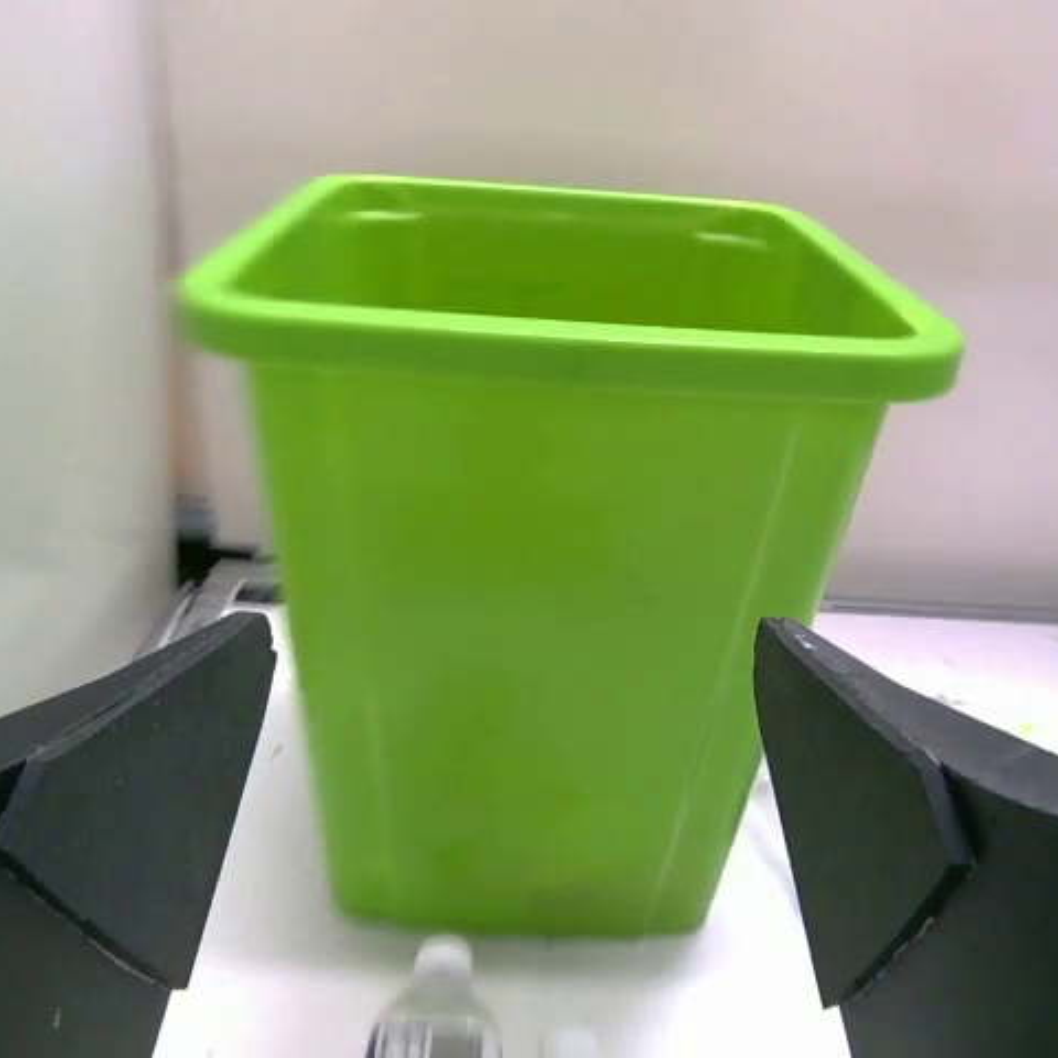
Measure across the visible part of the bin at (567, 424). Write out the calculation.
Real size ≈ 44.8 cm
Edges: (529, 933), (579, 190)
Size in the image = √((579 - 529)² + (933 - 190)²) = 745 px
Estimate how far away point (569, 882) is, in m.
0.48
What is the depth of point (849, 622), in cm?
79.7
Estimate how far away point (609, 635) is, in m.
0.38
